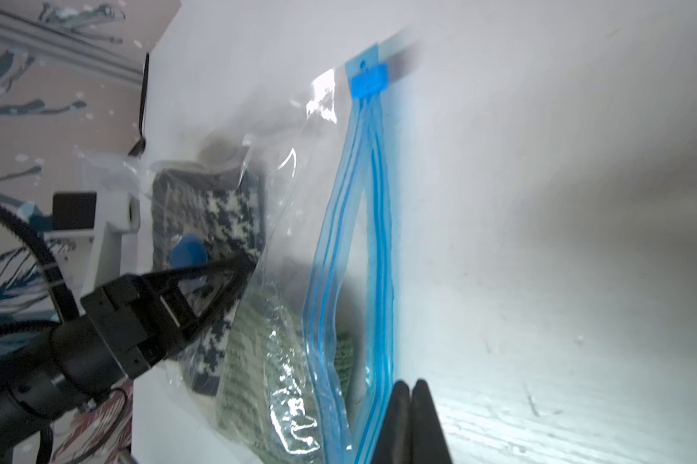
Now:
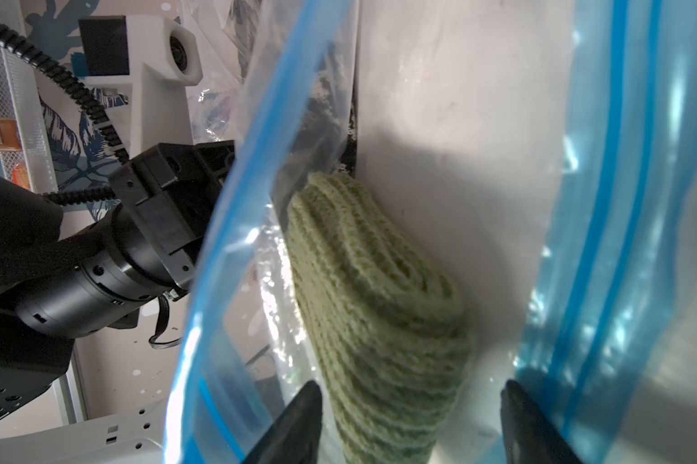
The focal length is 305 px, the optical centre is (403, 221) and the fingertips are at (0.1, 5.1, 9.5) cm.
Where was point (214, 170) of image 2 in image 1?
[156, 290]
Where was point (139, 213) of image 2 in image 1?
[103, 323]
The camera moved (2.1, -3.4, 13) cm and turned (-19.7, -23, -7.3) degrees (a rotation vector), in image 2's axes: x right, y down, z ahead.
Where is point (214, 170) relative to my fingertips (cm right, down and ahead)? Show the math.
Match in image 1: (156, 290)
Lens distortion: small
Without the rotation = (156, 290) rotated by (19.7, 23, 7.3) degrees = (317, 161)
Parallax in x = 317 - 214 = 103 px
Pixels from centre = 317 - 403 = -86 px
Depth = (focal length × move right - pixels from centre × move ahead) / parallax = (305 × 2.1 - (-86) × 13) / 103 = (640.5 - (-1118)) / 103 = 1758.5 / 103 = 17.1 cm
Right of the camera ≈ -10.6 cm
Down from the camera ≈ -2.7 cm
Offset = (right, down, depth) - fingertips = (-10.6, -2.7, 17.1) - (0.1, 5.1, 9.5) = (-10.7, -7.8, 7.6) cm
If I closed now, would that point be between the fingertips? no
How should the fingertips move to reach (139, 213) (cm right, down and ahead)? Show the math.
Match in image 1: (103, 323)
Lens distortion: small
Without the rotation = (103, 323) rotated by (19.7, 23, 7.3) degrees = (286, 181)
Parallax in x = 286 - 139 = 147 px
Pixels from centre = 286 - 403 = -117 px
Depth = (focal length × move right - pixels from centre × move ahead) / parallax = (305 × 2.1 - (-117) × 13) / 147 = (640.5 - (-1521)) / 147 = 2161.5 / 147 = 14.7 cm
Right of the camera = (x - centre x) × depth / focal length = (139 - 403) × 14.7 / 305 = -12.7 cm
Down from the camera = (y - centre y) × depth / focal length = (213 - 221) × 14.7 / 305 = -0.4 cm
Offset = (right, down, depth) - fingertips = (-12.7, -0.4, 14.7) - (0.1, 5.1, 9.5) = (-12.8, -5.5, 5.2) cm
If I closed now, would that point be between the fingertips? no
